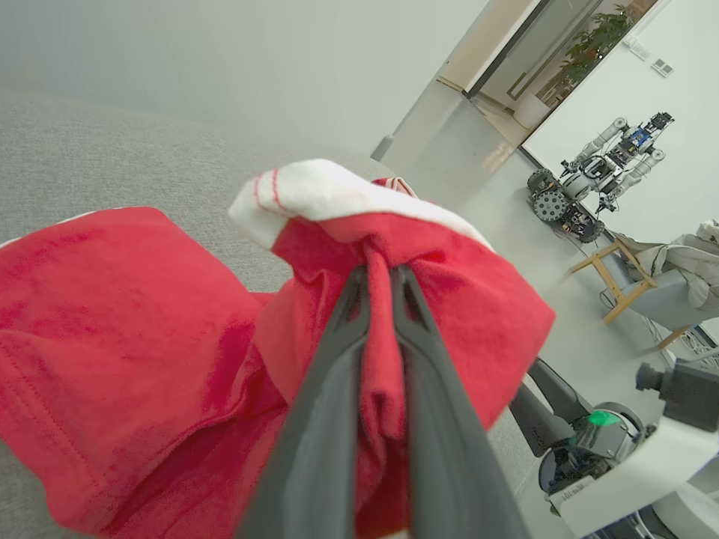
Checking: how far is the surface at 102,467 from my camera right now?
0.158 m, roughly.
Say which is nearer to the lens: the surface at 9,346 or the surface at 251,67.
The surface at 9,346.
Nearer to camera: the surface at 552,228, or the surface at 150,376?
Should be the surface at 150,376.
Is the surface at 13,495 more distant from the camera than 0.061 m? Reply YES or NO.
YES
what depth is the surface at 115,392 at
Around 0.174 m.
Using depth, how far is the surface at 102,467 from the surface at 552,228?
Close to 3.310 m.
